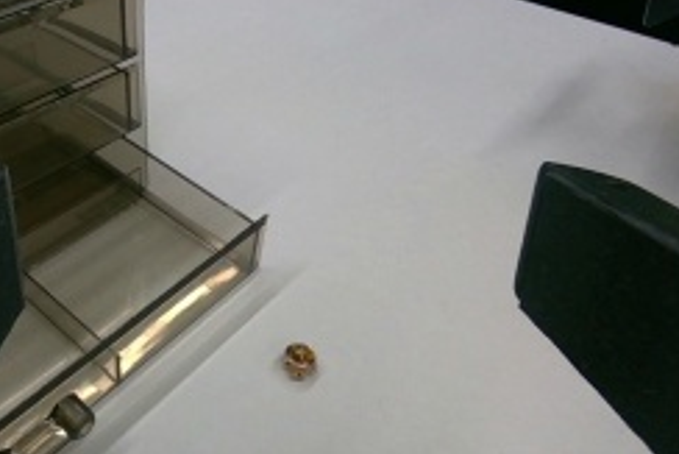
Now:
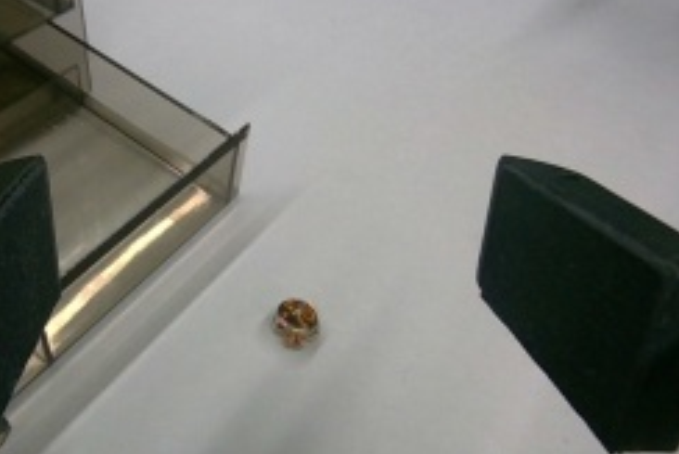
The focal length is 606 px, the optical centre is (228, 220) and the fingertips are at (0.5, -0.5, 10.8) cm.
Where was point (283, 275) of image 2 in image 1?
[291, 327]
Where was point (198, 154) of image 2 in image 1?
[229, 235]
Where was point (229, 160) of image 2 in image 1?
[252, 240]
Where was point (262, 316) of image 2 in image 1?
[274, 356]
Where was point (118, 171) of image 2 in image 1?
[165, 248]
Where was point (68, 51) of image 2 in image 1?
[133, 157]
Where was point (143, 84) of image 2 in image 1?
[188, 182]
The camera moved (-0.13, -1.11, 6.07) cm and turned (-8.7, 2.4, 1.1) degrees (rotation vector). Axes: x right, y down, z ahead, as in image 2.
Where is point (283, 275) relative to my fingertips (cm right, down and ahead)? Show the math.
Same point in image 1: (291, 327)
Lens distortion: small
With the camera's turn undone = (291, 327) rotated by (8.7, -2.4, -1.1) degrees = (266, 233)
Parallax in y = 233 − 275 = -42 px
Pixels from centre = 233 − 220 = 13 px
Depth = (focal length × move down − pixels from centre × move ahead) ÷ parallax = (606 × (-1.11) − 13 × 6.07) ÷ (-42) = (-672.66 − 78.91) ÷ (-42) = -751.57 ÷ (-42) = 17.9 cm
Right of the camera = (x − centre x) × depth ÷ focal length = (283 − 228) × 17.9 ÷ 606 = 1.6 cm
Down from the camera = (y − centre y) × depth ÷ focal length = (275 − 220) × 17.9 ÷ 606 = 1.6 cm
Offset = (right, down, depth) − fingertips = (1.6, 1.6, 17.9) − (0.5, -0.5, 10.8) = (1.1, 2.1, 7.1) cm
Is that point where the fingertips would close? no
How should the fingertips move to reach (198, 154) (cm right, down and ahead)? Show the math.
Same point in image 1: (229, 235)
Lens distortion: small
With the camera's turn undone = (229, 235) rotated by (8.7, -2.4, -1.1) degrees = (203, 143)
Parallax in y = 143 − 154 = -11 px
Pixels from centre = 143 − 220 = -77 px
Depth = (focal length × move down − pixels from centre × move ahead) ÷ parallax = (606 × (-1.11) − (-77) × 6.07) ÷ (-11) = (-672.66 − (-467.39)) ÷ (-11) = -205.27 ÷ (-11) = 18.7 cm
Right of the camera = (x − centre x) × depth ÷ focal length = (198 − 228) × 18.7 ÷ 606 = -0.9 cm
Down from the camera = (y − centre y) × depth ÷ focal length = (154 − 220) × 18.7 ÷ 606 = -2.0 cm
Offset = (right, down, depth) − fingertips = (-0.9, -2.0, 18.7) − (0.5, -0.5, 10.8) = (-1.4, -1.5, 7.9) cm
Is that point where the fingertips would close? no
